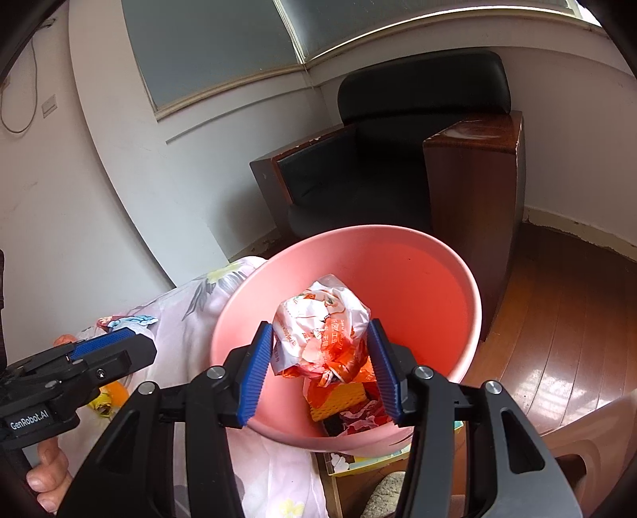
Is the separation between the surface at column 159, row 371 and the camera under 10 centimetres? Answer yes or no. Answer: No.
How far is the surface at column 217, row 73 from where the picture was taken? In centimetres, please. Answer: 91.1 centimetres.
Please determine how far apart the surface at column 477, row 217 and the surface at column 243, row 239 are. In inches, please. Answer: 47.9 inches.
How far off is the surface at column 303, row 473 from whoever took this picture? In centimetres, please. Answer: 22.1 centimetres.
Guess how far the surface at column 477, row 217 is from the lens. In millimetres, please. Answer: 382 millimetres.
